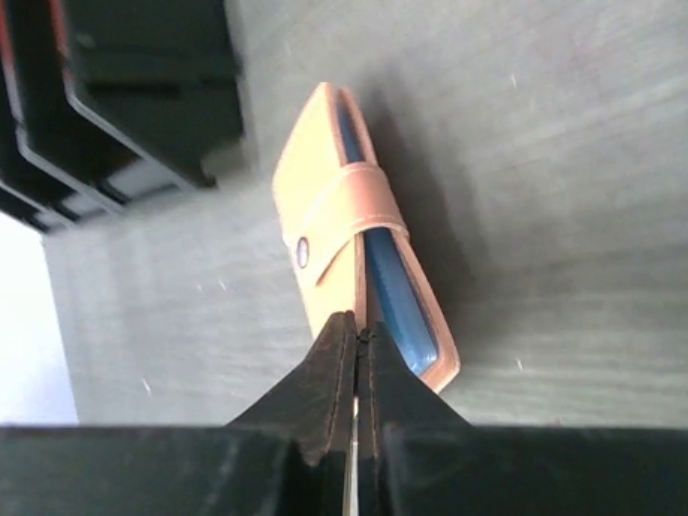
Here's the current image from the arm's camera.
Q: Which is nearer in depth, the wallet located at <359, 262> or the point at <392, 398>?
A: The point at <392, 398>
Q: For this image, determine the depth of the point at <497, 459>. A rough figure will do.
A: 3 centimeters
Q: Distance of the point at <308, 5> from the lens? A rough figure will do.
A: 23 centimeters
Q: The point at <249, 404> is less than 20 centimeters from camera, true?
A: No
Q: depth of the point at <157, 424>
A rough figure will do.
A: 47 centimeters
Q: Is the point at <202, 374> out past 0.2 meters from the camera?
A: Yes
